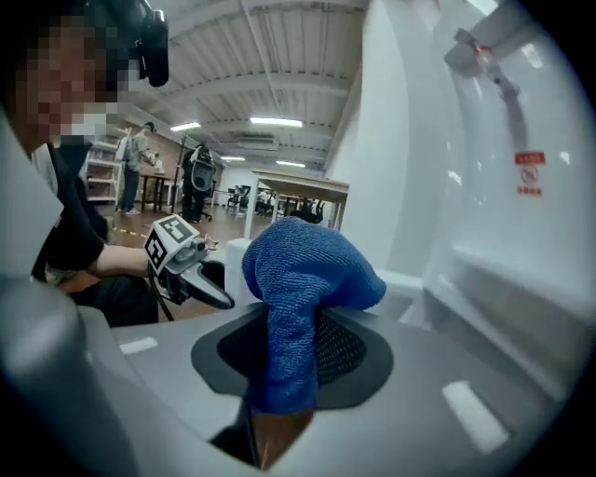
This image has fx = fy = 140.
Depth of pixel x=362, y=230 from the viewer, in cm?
The depth is 48.0 centimeters.
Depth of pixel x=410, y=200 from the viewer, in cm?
The depth is 27.3 centimeters.
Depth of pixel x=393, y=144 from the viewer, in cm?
The depth is 32.1 centimeters.
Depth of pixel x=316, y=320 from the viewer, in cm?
The depth is 9.3 centimeters.
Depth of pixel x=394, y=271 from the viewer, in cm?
The depth is 30.0 centimeters.
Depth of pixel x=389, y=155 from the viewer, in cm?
The depth is 34.3 centimeters.
